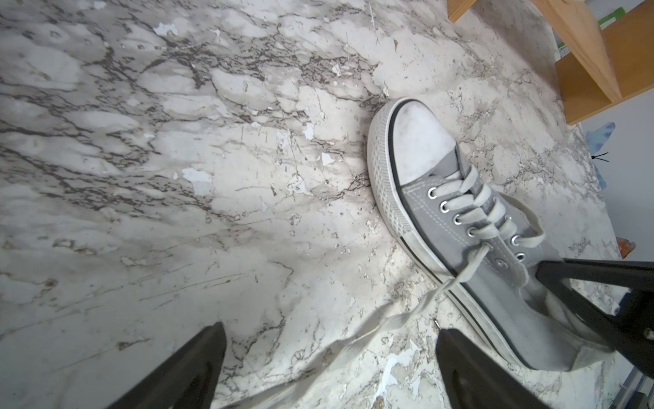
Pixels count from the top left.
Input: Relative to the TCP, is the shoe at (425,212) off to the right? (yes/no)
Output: Yes
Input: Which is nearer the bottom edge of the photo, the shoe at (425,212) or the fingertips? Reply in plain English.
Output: The fingertips are nearer the bottom of the photo than the shoe at (425,212).
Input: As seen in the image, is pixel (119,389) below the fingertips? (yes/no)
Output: Yes.
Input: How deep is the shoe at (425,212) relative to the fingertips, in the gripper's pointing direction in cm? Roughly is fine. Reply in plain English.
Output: 9 cm in the pointing direction.
